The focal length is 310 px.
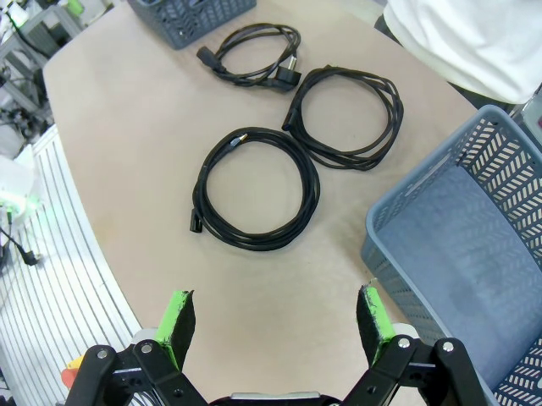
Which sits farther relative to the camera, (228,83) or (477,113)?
(228,83)

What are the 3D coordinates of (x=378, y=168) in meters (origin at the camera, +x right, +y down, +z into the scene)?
(0.144, -0.054, 0.391)

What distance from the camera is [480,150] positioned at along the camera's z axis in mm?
321

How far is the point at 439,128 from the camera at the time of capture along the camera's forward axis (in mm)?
396

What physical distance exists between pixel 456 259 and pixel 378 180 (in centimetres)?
14.6

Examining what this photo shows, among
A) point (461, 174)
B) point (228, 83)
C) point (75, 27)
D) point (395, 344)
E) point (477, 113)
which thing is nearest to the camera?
point (395, 344)

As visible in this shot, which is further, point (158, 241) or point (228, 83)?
point (228, 83)

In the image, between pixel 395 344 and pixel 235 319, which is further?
pixel 235 319

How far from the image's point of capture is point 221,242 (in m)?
0.390

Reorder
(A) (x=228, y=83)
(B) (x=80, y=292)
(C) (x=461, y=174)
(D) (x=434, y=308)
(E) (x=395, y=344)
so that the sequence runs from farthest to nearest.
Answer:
(B) (x=80, y=292), (A) (x=228, y=83), (C) (x=461, y=174), (D) (x=434, y=308), (E) (x=395, y=344)

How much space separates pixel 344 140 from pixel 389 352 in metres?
0.358

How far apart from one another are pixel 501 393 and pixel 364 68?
1.704 ft

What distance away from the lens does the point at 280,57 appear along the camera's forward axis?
1.463 feet

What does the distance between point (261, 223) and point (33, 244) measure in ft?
2.053

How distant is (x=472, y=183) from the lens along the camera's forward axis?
0.361 metres

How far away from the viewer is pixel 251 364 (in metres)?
0.338

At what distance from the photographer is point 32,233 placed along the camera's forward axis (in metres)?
0.613

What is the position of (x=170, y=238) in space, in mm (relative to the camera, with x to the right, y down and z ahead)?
(-136, 41, 402)

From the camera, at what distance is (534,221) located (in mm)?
285

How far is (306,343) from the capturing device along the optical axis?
337 mm

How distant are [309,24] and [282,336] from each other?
52.0 cm

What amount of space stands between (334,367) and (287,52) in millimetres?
458

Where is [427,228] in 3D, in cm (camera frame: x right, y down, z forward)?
(19.9, 2.5, 35.5)
